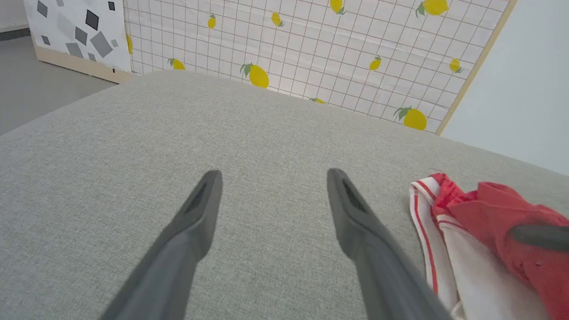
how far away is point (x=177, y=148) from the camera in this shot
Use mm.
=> 295
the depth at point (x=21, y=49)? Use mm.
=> 1333
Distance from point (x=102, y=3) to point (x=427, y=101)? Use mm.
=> 1288
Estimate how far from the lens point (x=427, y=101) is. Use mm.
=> 944
